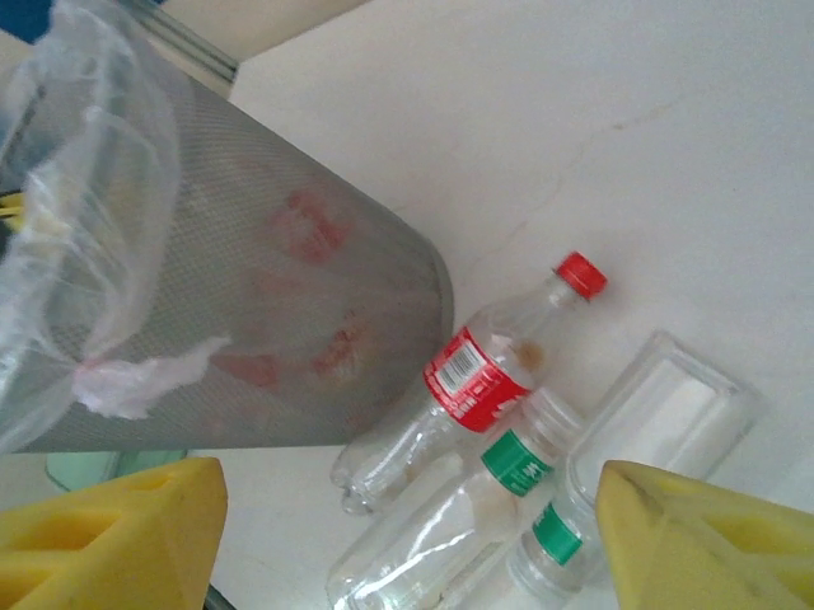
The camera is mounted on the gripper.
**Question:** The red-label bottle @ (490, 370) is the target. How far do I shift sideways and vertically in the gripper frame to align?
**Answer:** Right: 5.0 centimeters; down: 10.4 centimeters

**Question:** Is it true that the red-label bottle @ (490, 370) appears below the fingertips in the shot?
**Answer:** No

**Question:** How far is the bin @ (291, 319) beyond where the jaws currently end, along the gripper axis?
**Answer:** Roughly 17.6 centimeters

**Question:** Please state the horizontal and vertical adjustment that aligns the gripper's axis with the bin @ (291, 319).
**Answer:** Left: 6.6 centimeters; down: 6.0 centimeters

